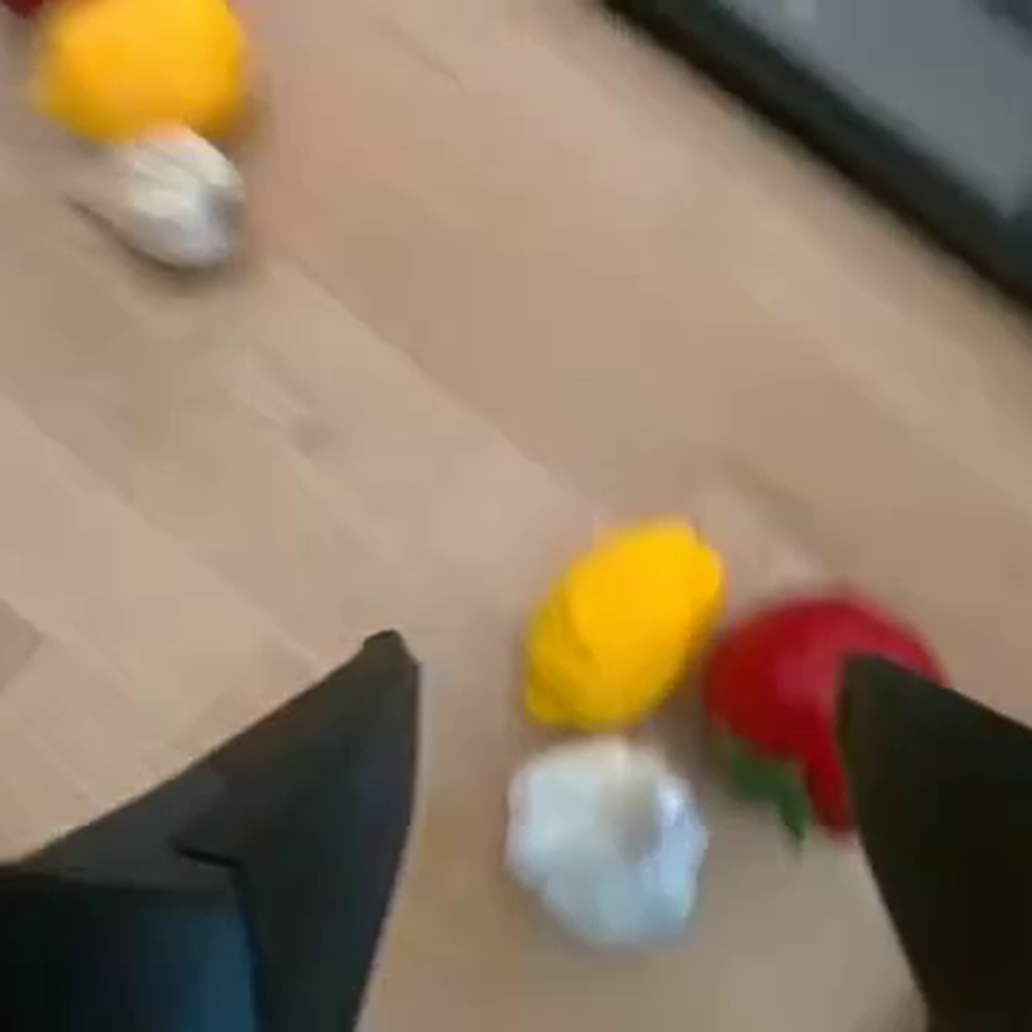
Input: What's the camera depth reading for the garlic bulb at pixel 606,835? (Unit: mm) Number only.
Output: 239
Input: To pick up the garlic bulb at pixel 606,835, how wide is it across? (Unit: mm) Number only.
Output: 55
